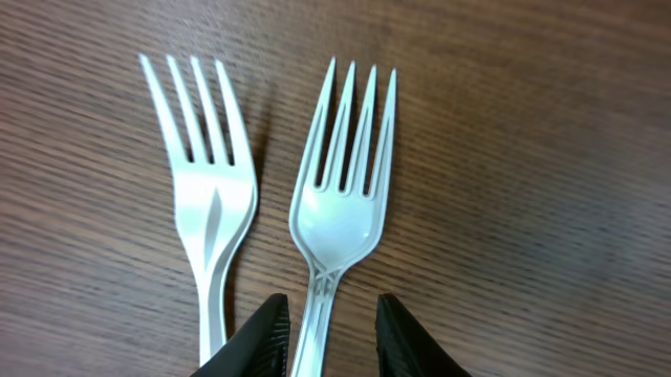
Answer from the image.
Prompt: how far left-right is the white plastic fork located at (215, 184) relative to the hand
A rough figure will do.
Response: left by 0.04 m

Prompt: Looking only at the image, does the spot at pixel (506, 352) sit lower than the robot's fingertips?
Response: yes

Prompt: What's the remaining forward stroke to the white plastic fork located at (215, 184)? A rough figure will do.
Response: 0.03 m

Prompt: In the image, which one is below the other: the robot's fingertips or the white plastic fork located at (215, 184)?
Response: the robot's fingertips

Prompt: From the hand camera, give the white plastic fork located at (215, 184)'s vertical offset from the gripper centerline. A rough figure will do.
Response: up by 0.03 m

